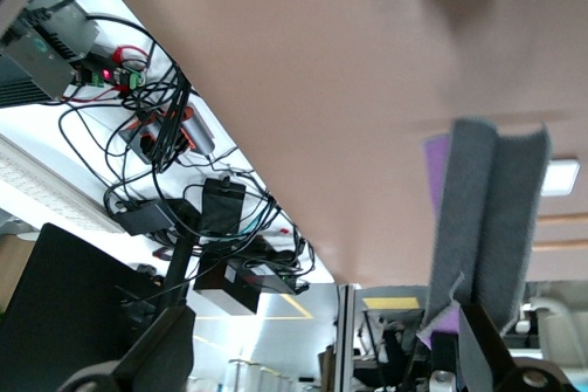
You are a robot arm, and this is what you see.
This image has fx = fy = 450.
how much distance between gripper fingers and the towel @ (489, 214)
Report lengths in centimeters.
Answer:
16.4 centimeters
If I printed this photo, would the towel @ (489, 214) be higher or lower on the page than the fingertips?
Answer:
higher
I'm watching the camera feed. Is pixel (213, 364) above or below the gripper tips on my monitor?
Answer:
below
